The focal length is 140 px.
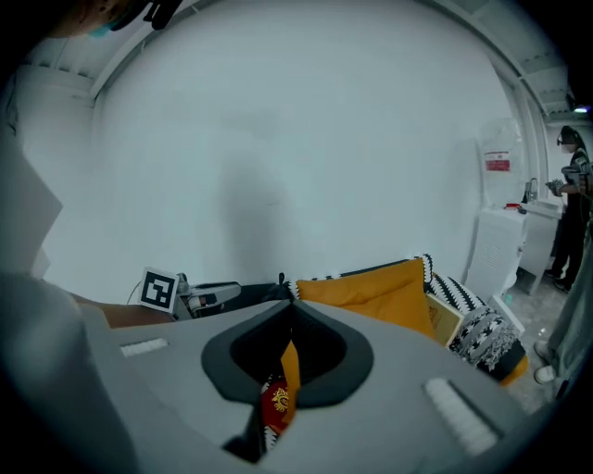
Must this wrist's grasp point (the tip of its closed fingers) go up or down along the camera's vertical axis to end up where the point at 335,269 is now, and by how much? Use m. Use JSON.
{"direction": "down", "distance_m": 0.137}

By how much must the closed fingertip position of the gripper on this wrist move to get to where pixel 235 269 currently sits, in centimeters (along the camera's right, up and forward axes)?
(-33.6, -14.8, 62.8)

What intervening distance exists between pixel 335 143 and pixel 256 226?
55.6 cm

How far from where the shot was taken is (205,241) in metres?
0.706

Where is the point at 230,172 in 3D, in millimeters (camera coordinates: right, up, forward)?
(-342, 317, 645)

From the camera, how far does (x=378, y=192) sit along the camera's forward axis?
0.616m

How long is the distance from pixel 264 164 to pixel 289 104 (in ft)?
1.103

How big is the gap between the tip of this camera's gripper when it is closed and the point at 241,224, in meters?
0.637

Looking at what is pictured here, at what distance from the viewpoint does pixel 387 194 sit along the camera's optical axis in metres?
0.613

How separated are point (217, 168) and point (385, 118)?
90.2 centimetres

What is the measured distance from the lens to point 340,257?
0.700m

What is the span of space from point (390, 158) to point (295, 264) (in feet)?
2.360

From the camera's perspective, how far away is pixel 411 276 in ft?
1.686

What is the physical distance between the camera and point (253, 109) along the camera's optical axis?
0.559 meters

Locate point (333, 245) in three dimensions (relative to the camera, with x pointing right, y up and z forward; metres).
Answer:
(0.182, -0.058, 0.688)

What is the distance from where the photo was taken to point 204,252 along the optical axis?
0.721m

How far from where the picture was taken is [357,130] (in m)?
0.546

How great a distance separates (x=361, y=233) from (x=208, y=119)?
1.061 metres

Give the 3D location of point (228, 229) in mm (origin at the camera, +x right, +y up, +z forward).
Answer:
(-355, 26, 681)

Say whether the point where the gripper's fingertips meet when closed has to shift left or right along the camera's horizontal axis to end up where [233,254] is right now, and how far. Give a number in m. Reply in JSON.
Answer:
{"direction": "left", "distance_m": 0.338}

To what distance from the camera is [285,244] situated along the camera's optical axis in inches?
27.09

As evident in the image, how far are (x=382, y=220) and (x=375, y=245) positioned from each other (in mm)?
136

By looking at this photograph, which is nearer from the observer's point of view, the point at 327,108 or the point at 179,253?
the point at 327,108
